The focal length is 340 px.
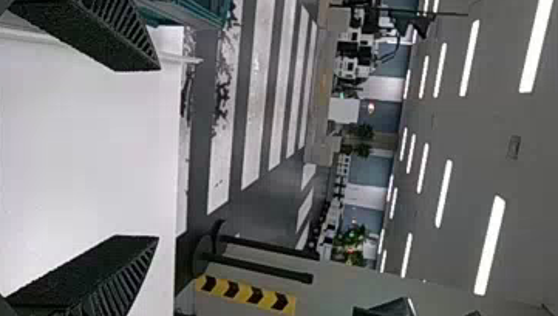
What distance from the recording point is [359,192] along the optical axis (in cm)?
1287.0

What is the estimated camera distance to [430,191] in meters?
7.214

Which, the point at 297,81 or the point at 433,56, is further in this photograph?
the point at 433,56

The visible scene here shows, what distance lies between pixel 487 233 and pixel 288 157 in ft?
9.207

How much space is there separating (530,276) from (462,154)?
2769 millimetres

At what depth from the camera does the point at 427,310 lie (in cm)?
251.9

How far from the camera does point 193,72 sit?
2.121 meters

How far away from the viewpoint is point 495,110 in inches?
167.97

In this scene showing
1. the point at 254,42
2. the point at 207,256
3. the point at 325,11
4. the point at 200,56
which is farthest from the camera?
the point at 325,11

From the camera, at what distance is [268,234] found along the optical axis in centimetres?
473.0

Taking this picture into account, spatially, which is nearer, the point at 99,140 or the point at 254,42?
the point at 99,140

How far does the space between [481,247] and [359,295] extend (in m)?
2.328

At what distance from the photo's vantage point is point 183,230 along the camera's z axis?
2.300m

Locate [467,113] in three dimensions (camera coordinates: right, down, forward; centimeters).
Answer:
(307.0, -72.0, 544.0)

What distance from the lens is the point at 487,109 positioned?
4.553 metres

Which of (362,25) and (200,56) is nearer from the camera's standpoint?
(200,56)

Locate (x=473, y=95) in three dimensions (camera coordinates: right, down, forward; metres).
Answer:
(3.048, -0.983, 5.224)

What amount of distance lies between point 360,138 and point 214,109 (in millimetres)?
10832

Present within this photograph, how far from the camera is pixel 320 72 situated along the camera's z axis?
22.745 feet

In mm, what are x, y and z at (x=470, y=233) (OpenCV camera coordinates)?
(2583, 1012, 4523)

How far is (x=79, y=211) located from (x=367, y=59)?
9830 millimetres

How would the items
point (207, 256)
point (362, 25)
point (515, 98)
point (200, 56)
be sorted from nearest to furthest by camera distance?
point (200, 56)
point (207, 256)
point (515, 98)
point (362, 25)

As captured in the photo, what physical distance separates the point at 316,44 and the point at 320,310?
5019mm
